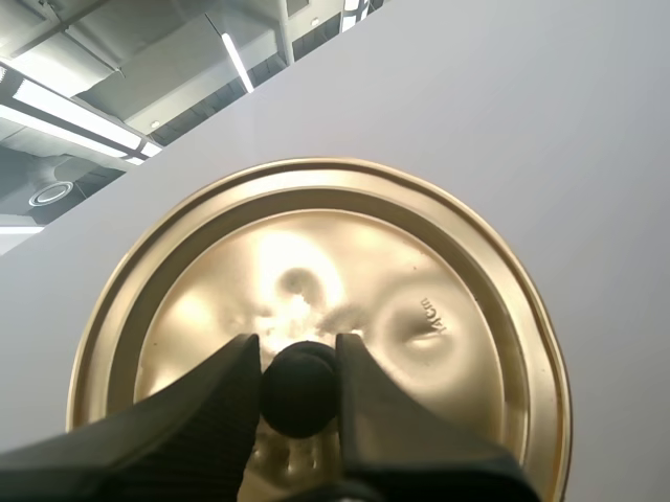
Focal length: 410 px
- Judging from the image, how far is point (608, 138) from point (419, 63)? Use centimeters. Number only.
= 17.8
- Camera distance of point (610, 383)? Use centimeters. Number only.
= 30.2
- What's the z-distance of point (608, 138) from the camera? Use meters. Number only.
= 0.349
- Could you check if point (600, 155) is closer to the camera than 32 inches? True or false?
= True
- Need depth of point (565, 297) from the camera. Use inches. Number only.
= 12.6
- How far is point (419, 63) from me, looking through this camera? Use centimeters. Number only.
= 36.9
